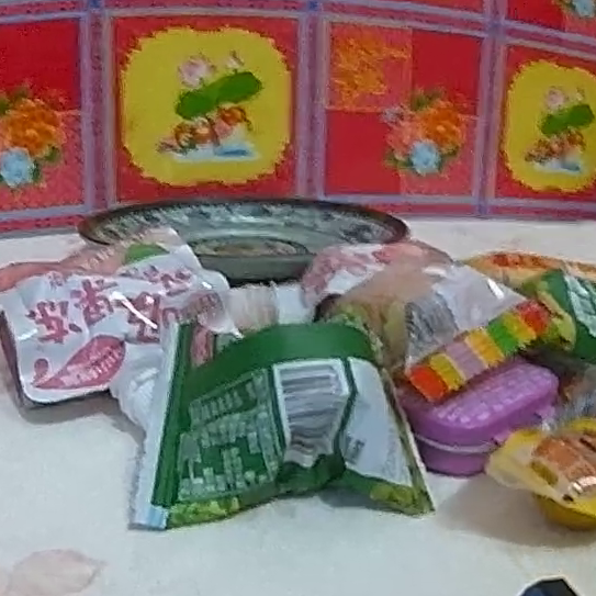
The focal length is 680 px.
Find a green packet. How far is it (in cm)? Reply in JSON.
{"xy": [281, 411], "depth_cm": 14.2}
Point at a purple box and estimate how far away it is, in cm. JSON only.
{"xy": [458, 430], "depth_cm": 16.1}
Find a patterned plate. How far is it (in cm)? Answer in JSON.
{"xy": [317, 223], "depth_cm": 41.1}
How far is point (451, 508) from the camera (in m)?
0.153
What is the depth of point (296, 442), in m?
0.144
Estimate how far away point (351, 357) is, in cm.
14.7
